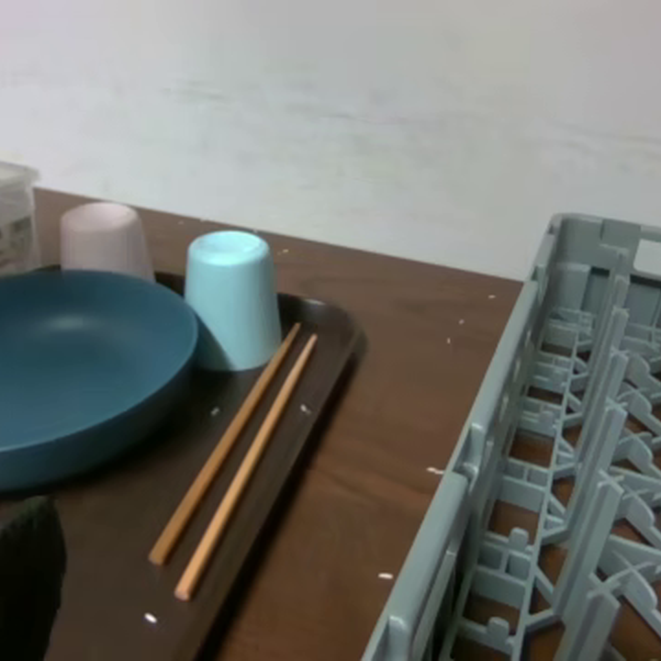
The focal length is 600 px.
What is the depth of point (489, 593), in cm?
27.8
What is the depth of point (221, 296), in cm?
40.7
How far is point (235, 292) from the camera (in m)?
0.41
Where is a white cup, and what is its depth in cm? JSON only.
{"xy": [105, 241], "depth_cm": 44.2}
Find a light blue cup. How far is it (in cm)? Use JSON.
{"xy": [232, 294], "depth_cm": 40.7}
